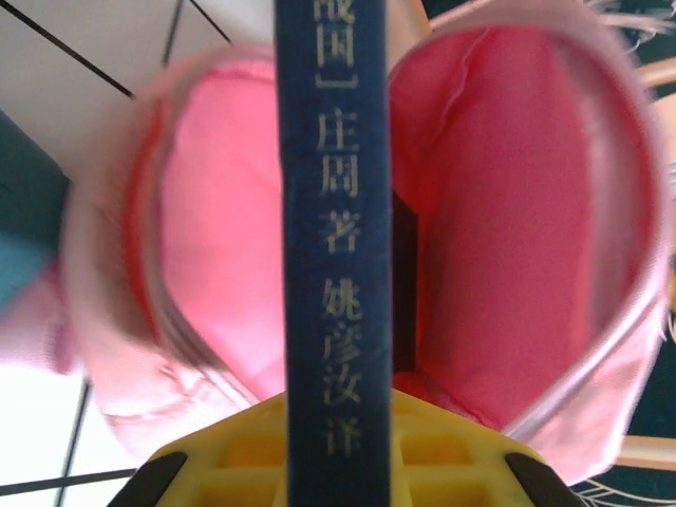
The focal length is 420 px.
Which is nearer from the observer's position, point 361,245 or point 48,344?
point 361,245

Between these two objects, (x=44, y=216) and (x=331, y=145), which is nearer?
(x=331, y=145)

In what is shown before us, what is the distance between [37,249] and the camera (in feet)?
0.560

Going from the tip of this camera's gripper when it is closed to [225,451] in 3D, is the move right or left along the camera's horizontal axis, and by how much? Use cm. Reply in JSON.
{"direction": "left", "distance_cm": 2.0}

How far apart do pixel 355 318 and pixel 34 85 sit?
0.218 metres

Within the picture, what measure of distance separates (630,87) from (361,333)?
0.177 meters

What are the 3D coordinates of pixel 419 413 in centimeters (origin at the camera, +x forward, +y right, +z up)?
(7.7, 1.6, -2.9)

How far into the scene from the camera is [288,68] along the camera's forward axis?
51 mm

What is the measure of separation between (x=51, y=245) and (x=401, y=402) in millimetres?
169

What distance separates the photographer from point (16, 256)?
163 mm

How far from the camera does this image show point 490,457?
63mm

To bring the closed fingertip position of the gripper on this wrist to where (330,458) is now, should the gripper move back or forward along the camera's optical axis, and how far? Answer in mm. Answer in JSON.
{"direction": "back", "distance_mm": 42}

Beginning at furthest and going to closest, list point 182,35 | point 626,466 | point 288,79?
point 626,466 → point 182,35 → point 288,79

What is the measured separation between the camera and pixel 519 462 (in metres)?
0.061

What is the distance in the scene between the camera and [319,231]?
52 mm

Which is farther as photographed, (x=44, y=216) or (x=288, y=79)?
(x=44, y=216)

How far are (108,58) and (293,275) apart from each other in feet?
0.787

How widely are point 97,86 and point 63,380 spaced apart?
15.1 centimetres

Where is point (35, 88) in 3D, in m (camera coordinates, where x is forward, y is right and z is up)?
(0.192, -0.140, 0.078)

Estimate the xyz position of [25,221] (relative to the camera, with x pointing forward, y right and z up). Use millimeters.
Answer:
(167, -125, 14)

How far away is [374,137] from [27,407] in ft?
0.653

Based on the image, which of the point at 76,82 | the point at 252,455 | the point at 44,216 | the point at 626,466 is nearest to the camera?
the point at 252,455

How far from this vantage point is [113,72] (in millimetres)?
229

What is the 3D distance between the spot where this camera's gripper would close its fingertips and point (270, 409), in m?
0.021

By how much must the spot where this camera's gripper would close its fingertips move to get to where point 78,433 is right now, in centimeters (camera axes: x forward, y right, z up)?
(9.8, -12.1, -4.8)

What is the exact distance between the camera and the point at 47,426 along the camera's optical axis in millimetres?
180

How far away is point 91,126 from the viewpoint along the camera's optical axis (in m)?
0.214
